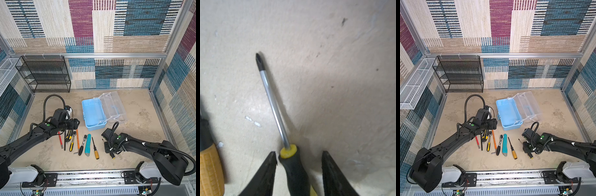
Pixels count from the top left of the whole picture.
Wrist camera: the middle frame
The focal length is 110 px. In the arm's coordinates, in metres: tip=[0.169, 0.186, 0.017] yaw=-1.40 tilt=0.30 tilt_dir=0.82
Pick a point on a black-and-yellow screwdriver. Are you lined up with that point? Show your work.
Black-and-yellow screwdriver: at (293, 169)
Spot straight below the gripper: (297, 159)
Error right in the image ≈ -0.002 m
Error up in the image ≈ -0.002 m
Image right, in the arm's axes = (cos(yaw), sin(yaw)) = (cos(-1.40), sin(-1.40)) = (0.170, -0.985)
Image up, in the arm's axes = (-sin(yaw), cos(yaw)) = (0.985, 0.170)
Move = error right * image right + error up * image up = -0.002 * (0.170, -0.985) + (-0.002) * (0.985, 0.170) = (-0.002, 0.002) m
Target = tip + move = (0.169, 0.186) + (-0.002, 0.002) = (0.167, 0.188) m
Length of the move = sqrt((-0.002)^2 + 0.002^2) = 0.003 m
Lined up (within 0.02 m)? 0.003 < 0.02, so yes
